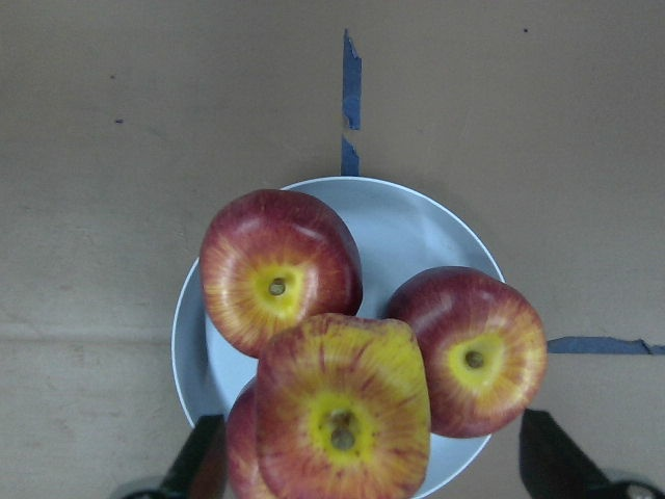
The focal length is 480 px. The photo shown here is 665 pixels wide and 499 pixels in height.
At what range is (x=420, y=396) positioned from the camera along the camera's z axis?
0.14m

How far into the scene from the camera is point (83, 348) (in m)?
0.27

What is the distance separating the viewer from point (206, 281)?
0.656 ft

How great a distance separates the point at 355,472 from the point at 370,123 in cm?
17.7

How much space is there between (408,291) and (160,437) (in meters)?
0.17

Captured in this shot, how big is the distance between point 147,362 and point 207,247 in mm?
108

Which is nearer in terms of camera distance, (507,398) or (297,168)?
(507,398)

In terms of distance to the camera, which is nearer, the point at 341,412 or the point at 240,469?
the point at 341,412

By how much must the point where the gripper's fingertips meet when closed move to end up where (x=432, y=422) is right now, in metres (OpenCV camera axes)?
(0.029, 0.015, 0.044)

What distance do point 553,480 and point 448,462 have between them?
5.68 inches

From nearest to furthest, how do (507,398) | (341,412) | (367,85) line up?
(341,412) → (507,398) → (367,85)

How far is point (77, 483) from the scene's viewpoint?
275 mm

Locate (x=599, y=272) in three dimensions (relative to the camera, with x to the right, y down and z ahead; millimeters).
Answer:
(144, 15, 265)

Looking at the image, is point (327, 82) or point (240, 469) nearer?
point (240, 469)

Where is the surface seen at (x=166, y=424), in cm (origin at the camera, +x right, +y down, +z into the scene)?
(-9.8, 10.1, 27.2)

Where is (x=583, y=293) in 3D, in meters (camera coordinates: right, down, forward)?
(0.136, 0.026, 0.266)

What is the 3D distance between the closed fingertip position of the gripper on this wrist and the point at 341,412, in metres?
0.02

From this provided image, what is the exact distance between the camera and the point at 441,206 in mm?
242

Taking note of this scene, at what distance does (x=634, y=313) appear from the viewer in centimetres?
26.8

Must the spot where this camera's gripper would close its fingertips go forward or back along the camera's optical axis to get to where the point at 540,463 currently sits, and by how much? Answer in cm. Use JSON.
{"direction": "back", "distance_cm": 2.9}

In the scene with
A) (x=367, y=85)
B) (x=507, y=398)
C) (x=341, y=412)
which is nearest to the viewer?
(x=341, y=412)

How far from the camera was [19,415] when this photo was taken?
0.27m

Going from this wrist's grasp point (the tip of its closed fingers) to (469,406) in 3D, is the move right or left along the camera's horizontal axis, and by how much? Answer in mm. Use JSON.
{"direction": "right", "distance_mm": 43}

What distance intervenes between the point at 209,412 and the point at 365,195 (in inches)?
5.61

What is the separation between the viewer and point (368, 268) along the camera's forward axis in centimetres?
26.0

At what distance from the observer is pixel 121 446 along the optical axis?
273mm
